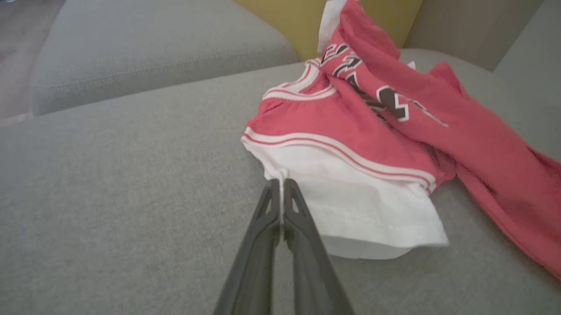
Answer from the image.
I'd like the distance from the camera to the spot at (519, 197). 14.3 centimetres.
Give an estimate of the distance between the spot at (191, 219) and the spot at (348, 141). 14.0 centimetres.
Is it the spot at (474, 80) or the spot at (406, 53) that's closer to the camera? The spot at (474, 80).
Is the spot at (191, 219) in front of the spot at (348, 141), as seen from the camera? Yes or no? Yes.
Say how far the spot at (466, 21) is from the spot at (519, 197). 58.8 centimetres.
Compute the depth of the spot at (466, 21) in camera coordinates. 49.3 centimetres.
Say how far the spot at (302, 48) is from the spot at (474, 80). 38.4 centimetres.
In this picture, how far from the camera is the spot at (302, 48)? 56.5 centimetres.
